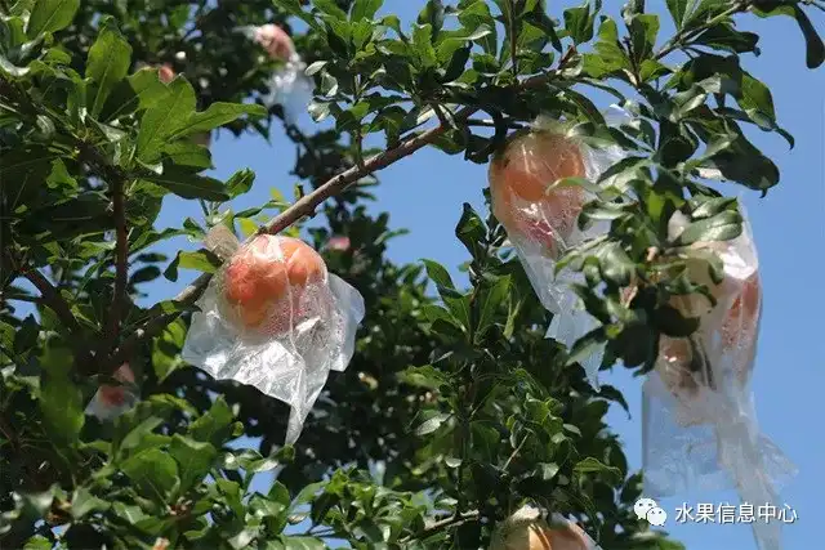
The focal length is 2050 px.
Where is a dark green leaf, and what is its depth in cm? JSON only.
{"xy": [107, 65], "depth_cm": 135.7}
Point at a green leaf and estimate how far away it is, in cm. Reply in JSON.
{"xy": [217, 117], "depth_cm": 137.8}
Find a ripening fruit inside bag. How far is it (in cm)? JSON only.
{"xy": [533, 183], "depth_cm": 137.9}
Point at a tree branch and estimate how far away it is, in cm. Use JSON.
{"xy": [298, 214], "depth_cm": 149.1}
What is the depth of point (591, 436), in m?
1.663
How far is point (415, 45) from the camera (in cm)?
141.0
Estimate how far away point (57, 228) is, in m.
1.426
